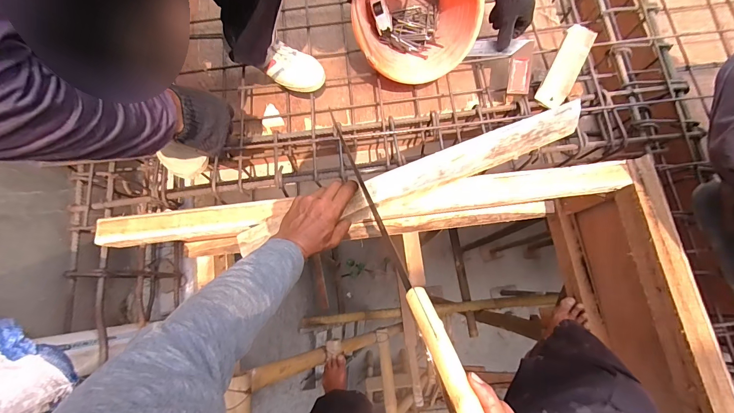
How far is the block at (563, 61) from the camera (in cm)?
65.7
